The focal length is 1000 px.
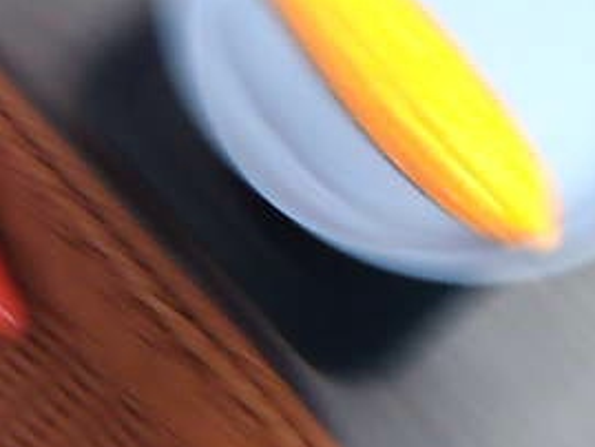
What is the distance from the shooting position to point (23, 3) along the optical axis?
1.407 feet

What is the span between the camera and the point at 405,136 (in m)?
0.357

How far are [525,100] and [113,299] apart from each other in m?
0.174

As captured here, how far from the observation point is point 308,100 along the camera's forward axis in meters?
0.397

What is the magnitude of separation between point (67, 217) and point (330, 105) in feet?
0.372

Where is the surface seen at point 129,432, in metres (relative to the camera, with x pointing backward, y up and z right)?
(-0.357, -0.072, -0.057)

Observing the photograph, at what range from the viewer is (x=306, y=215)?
0.364m

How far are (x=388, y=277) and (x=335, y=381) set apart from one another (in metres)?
0.044

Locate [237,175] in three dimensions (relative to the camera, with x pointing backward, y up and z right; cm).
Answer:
(-39.4, 1.8, -2.2)

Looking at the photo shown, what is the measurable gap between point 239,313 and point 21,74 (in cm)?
13.0

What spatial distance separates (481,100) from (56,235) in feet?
0.488

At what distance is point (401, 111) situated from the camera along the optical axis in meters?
0.356

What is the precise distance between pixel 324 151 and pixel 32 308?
118mm

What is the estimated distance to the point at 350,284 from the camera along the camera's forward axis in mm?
375

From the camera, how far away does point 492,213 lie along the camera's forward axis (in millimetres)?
347

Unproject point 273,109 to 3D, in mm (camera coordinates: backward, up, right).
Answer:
(-395, 43, -9)

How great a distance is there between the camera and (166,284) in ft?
1.049

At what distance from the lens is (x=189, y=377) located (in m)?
0.320
